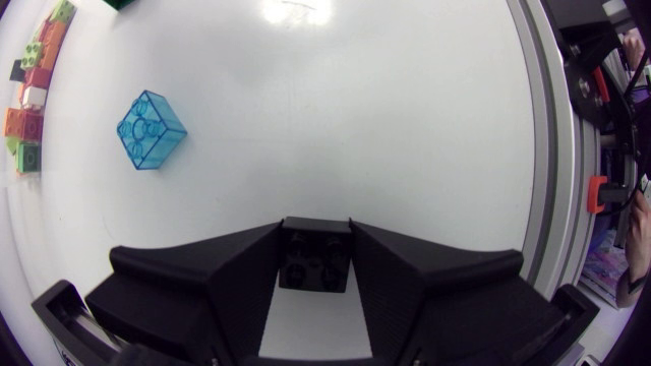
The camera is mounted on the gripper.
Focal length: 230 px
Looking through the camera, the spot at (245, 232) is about 8 centimetres away.
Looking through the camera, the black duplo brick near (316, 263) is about 9 centimetres away.
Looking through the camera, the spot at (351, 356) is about 12 centimetres away.
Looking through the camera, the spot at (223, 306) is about 4 centimetres away.
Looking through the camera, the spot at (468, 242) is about 11 centimetres away.
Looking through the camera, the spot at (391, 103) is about 11 centimetres away.
